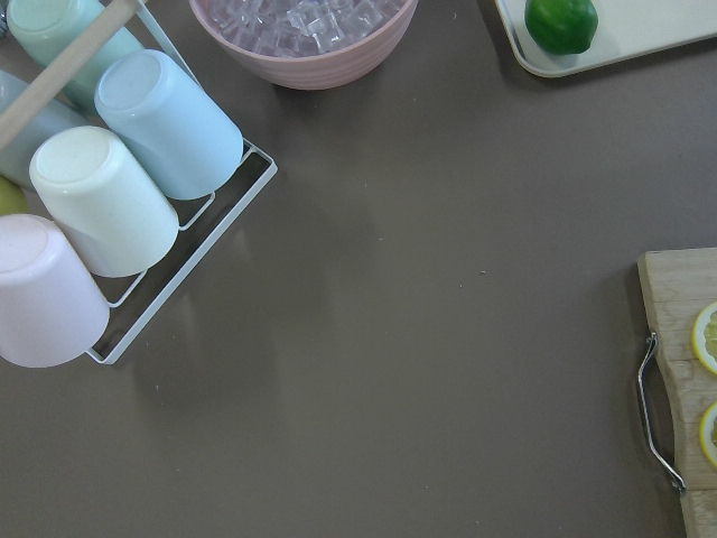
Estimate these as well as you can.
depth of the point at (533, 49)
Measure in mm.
468
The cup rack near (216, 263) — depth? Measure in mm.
450
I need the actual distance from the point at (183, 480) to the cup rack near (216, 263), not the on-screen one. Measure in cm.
17.6
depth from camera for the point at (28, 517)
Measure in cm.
40.9
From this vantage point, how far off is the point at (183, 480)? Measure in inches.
16.0
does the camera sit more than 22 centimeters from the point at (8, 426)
yes
